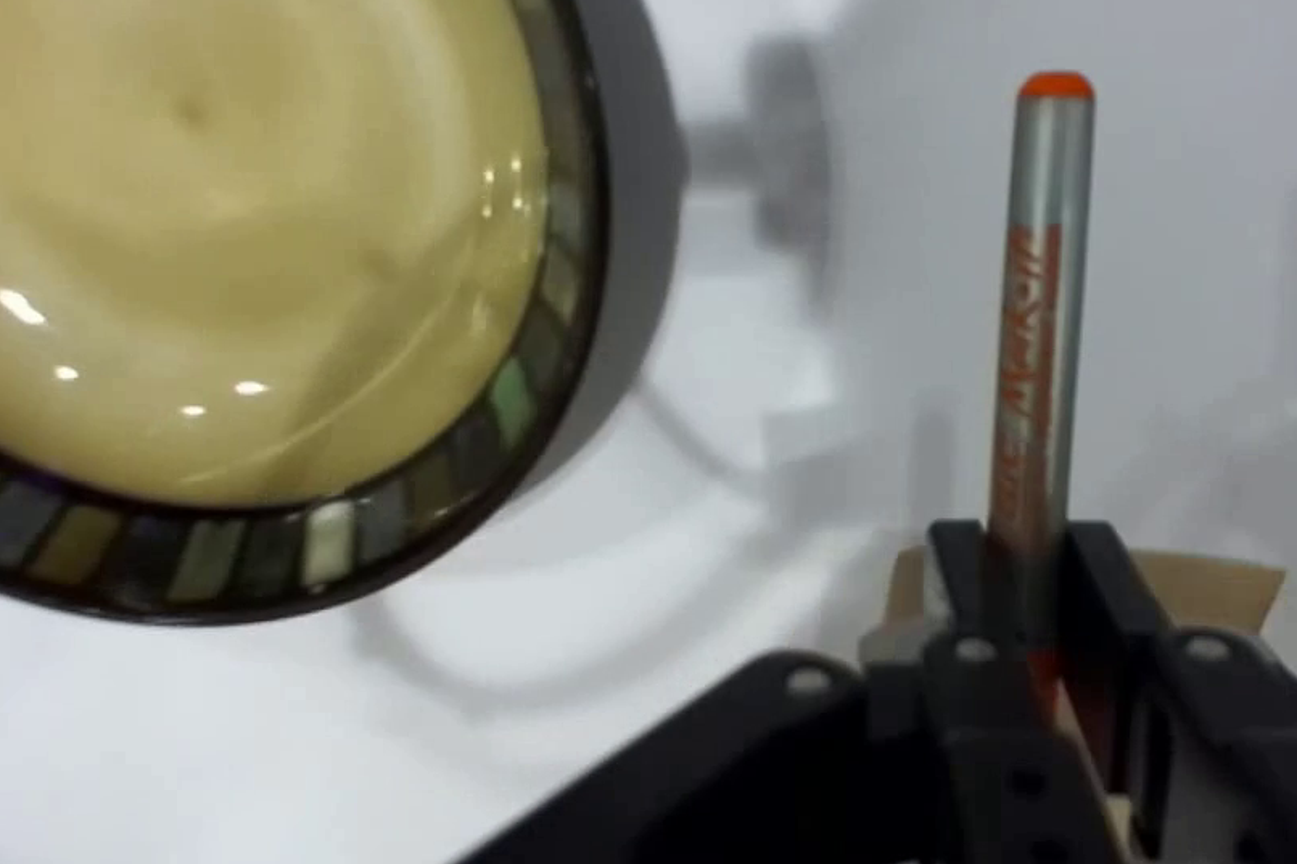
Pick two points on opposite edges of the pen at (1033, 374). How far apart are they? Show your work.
Actual size: about 1.1 cm
Edge pixels: (997, 372), (1075, 377)
Size in pixels = sqrt((1075 - 997)^2 + (377 - 372)^2) = 78 px
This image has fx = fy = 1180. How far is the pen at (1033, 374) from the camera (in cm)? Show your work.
Depth = focal length * actual size / size in pixels = 1180 * 1.1 / 78 = 16.6 cm
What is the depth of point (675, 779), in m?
0.105
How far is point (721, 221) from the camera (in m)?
0.276
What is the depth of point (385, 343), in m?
0.267
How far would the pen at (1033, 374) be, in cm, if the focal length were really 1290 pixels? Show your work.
Depth = focal length * actual size / size in pixels = 1290 * 1.1 / 78 = 18.2 cm
